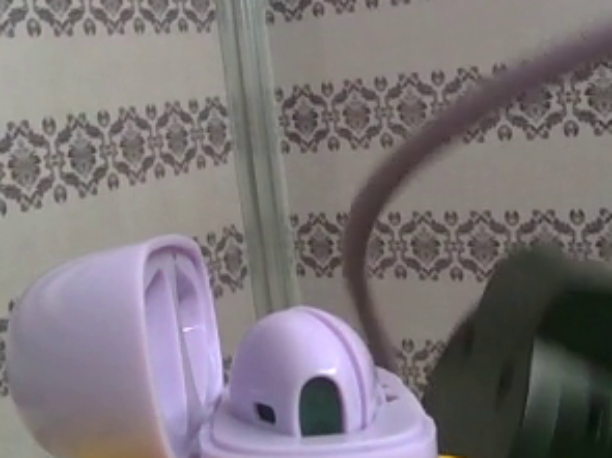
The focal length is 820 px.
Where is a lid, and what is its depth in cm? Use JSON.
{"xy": [115, 355], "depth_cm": 6.8}
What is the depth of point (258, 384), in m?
0.07
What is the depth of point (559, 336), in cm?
15.7
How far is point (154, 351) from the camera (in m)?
0.07
